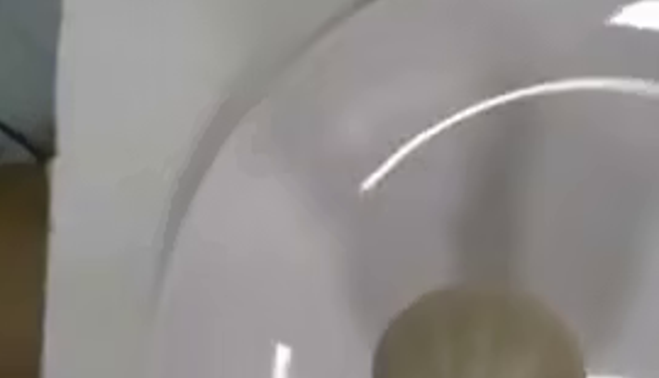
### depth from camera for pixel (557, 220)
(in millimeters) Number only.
296

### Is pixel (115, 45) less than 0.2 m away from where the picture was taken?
no

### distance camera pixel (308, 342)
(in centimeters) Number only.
30.7

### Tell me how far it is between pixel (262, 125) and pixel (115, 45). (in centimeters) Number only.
7.1

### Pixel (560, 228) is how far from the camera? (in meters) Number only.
0.296

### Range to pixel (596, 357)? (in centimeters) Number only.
29.4

